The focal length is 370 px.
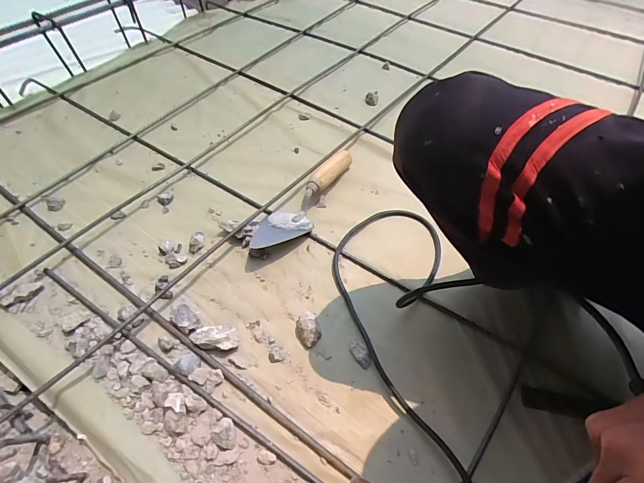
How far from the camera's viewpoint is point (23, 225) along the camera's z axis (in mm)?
563

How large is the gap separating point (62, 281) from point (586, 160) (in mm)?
627

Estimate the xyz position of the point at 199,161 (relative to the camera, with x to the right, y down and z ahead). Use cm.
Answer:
(-21.5, -14.0, 65.5)

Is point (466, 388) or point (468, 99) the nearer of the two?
point (468, 99)

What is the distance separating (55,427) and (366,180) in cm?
57.0

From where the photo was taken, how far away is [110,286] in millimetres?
525

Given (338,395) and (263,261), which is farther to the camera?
(263,261)

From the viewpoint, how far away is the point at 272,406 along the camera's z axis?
0.46m

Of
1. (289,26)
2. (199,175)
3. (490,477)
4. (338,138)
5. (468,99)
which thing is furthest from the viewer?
(289,26)

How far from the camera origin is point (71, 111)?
69.8 centimetres

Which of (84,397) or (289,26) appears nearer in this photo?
(84,397)

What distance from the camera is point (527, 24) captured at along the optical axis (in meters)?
0.93

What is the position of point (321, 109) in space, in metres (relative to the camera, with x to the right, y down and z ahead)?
(-0.002, -0.265, 0.754)

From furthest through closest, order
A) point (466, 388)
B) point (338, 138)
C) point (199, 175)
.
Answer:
point (338, 138)
point (199, 175)
point (466, 388)

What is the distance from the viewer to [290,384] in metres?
0.47

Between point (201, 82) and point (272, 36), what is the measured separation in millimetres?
239

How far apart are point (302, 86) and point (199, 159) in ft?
0.94

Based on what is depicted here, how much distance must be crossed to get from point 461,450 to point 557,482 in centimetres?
10.9

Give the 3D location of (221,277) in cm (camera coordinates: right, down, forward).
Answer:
(-14.7, 5.2, 54.7)

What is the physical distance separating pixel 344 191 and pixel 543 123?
399 millimetres

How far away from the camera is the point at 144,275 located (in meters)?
0.54

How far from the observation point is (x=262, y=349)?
19.45 inches

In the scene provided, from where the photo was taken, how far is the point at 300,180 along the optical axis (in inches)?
24.55
